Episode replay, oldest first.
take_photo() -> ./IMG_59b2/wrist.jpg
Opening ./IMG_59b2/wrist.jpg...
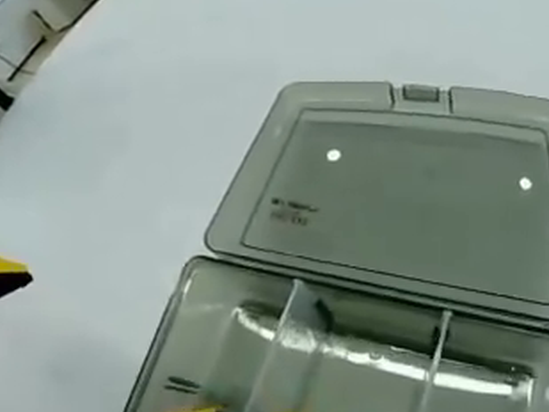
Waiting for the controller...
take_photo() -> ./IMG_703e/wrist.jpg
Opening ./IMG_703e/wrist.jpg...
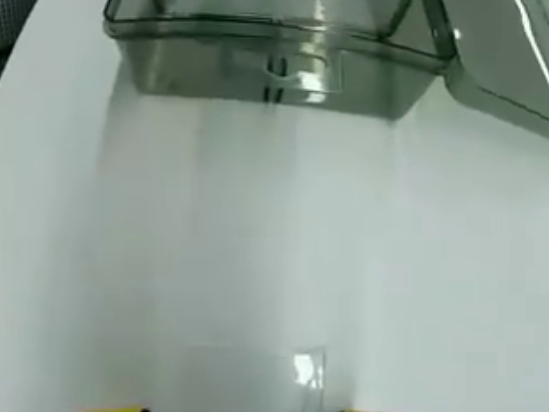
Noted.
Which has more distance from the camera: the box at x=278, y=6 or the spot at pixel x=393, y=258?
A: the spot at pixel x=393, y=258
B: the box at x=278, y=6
B
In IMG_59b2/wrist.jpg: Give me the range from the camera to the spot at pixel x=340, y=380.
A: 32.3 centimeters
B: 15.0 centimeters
B
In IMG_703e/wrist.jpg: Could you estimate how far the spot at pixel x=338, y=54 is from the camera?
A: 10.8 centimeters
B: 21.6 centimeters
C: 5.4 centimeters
A
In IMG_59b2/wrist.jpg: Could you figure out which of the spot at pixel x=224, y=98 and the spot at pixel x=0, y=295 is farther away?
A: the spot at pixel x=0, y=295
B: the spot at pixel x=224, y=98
B
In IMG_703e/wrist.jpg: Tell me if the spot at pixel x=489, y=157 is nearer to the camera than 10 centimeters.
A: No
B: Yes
A
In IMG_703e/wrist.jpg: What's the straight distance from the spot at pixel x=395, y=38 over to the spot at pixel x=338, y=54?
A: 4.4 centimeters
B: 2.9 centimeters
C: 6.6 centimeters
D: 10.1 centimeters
C
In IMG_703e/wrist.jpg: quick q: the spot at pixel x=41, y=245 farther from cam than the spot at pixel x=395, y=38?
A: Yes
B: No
B
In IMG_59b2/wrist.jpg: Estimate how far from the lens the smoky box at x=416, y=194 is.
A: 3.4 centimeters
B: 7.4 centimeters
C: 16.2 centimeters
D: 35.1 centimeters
C
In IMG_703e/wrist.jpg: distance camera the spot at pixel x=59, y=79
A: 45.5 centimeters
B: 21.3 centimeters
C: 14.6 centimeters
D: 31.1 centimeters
C
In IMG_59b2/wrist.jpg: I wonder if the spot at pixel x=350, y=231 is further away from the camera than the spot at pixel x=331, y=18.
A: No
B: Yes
A
